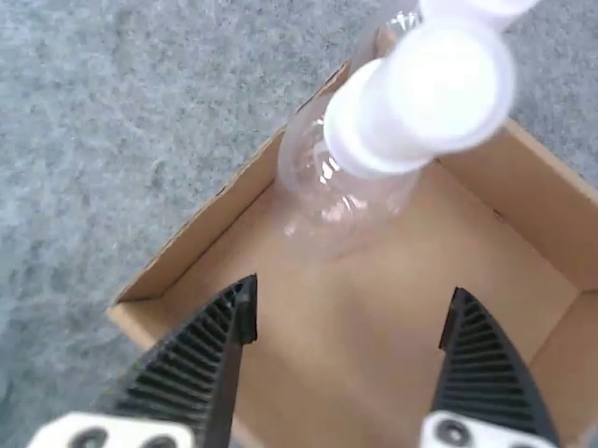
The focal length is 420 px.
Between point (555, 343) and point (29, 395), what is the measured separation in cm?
23.9

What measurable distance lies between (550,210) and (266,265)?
0.134 meters

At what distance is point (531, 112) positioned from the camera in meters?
0.241

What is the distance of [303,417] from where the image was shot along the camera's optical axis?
18.9 centimetres

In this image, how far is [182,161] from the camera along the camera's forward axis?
0.207 m

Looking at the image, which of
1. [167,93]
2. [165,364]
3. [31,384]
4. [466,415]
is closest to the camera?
[466,415]

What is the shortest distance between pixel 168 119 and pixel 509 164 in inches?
6.46

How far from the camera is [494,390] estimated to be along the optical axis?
80mm

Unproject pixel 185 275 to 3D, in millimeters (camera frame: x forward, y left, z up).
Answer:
(195, 57, -24)

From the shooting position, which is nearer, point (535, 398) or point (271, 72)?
point (535, 398)

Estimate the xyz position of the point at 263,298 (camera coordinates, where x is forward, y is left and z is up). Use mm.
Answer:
(198, 21, -34)

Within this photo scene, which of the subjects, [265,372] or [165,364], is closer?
[165,364]

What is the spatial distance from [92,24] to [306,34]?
11.2cm

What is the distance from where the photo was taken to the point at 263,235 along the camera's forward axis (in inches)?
8.05

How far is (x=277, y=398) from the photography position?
188 millimetres

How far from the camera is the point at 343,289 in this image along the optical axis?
20.3 centimetres

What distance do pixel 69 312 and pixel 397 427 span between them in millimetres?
156

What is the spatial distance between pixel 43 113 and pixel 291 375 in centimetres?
17.3

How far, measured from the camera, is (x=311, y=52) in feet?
0.755

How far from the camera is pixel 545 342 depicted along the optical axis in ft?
0.688

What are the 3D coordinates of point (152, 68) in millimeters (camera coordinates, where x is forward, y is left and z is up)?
(217, 80, 80)

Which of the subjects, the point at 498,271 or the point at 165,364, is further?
the point at 498,271

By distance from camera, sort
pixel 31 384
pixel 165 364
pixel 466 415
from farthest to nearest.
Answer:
pixel 31 384 → pixel 165 364 → pixel 466 415
